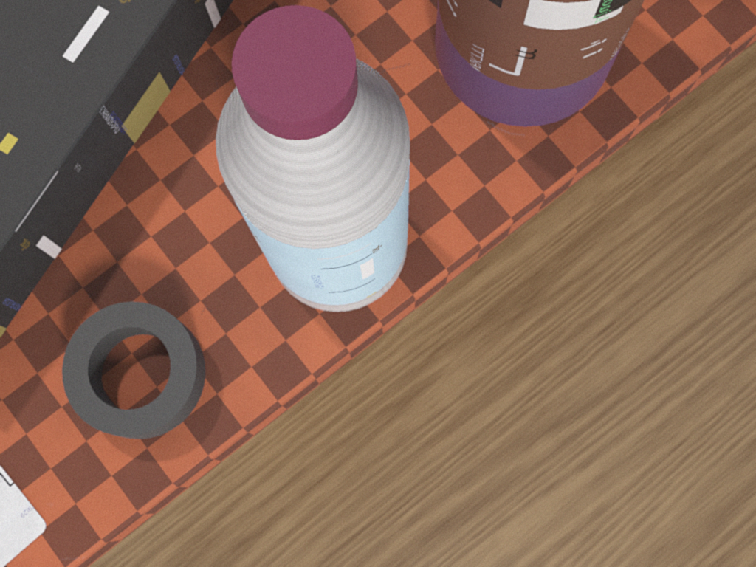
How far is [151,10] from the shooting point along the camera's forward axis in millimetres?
397

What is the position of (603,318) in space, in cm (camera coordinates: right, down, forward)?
(25.1, 3.9, 115.0)

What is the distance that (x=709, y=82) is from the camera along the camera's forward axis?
1204 mm

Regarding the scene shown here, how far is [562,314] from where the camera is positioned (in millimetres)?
1152

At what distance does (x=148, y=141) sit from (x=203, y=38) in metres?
0.05

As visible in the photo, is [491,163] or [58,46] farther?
[491,163]

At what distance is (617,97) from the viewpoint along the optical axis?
435mm

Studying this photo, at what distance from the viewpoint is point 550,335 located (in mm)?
1147

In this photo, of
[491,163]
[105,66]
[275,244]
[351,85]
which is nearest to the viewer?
[351,85]

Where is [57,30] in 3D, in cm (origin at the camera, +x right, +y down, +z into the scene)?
(-12.3, -9.7, 39.6)

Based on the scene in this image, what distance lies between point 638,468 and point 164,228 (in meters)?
0.81

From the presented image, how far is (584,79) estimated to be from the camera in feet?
1.30

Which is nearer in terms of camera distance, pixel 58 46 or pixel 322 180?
pixel 322 180

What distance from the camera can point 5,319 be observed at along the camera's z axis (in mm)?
414

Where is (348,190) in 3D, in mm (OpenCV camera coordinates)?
(-8, -26, 284)

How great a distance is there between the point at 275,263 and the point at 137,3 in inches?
4.75

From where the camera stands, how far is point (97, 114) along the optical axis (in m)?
0.39

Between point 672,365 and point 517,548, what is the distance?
264mm

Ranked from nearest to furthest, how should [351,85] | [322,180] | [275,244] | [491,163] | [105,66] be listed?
1. [351,85]
2. [322,180]
3. [275,244]
4. [105,66]
5. [491,163]

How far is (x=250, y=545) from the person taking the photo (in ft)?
3.63

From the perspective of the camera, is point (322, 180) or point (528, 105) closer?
point (322, 180)

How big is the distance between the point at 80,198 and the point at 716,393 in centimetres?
88.0

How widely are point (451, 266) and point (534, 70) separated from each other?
3.48 inches
